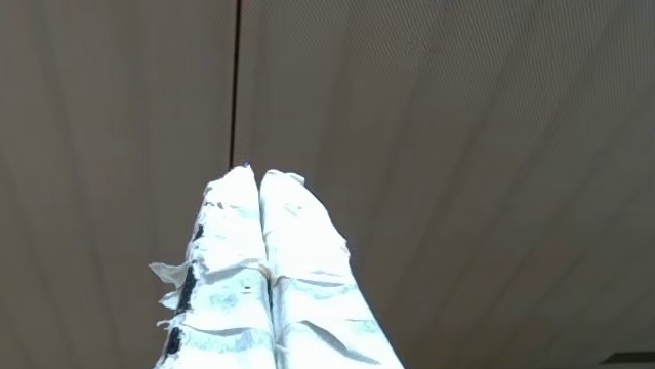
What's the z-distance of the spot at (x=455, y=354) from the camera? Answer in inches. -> ~29.1 in
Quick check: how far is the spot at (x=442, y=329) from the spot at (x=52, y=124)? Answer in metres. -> ~0.450 m
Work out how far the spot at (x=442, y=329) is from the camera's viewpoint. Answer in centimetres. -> ~68.2 cm
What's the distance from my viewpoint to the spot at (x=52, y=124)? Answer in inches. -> ~14.6 in
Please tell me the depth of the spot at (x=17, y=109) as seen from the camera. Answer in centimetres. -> ~35.9 cm
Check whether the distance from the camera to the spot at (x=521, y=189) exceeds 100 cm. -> No
